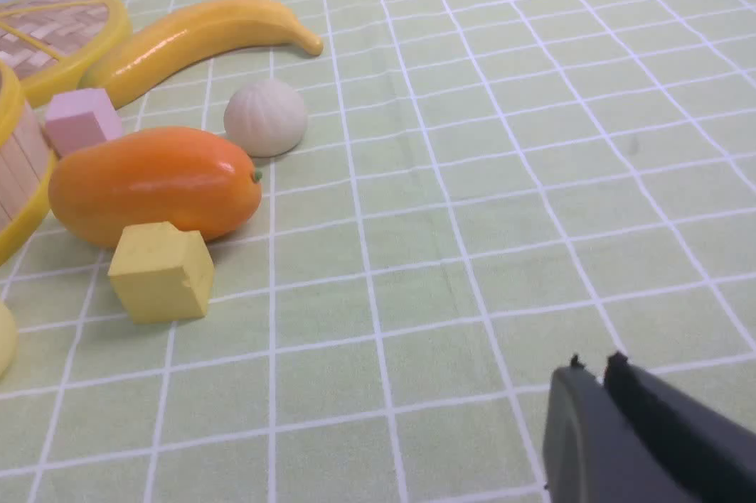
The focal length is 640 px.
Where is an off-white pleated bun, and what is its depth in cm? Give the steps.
Location: (265, 116)
Edge pixels: (234, 94), (300, 142)
Apparent size = sqrt((300 - 234)**2 + (142 - 94)**2) = 82 px
True size ~ 5.0 cm
Distance = focal length * true size / apparent size = 640 * 5.0 / 82 = 39.0 cm
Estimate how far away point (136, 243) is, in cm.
31.6
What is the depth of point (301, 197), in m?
0.38
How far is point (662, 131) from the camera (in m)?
0.37
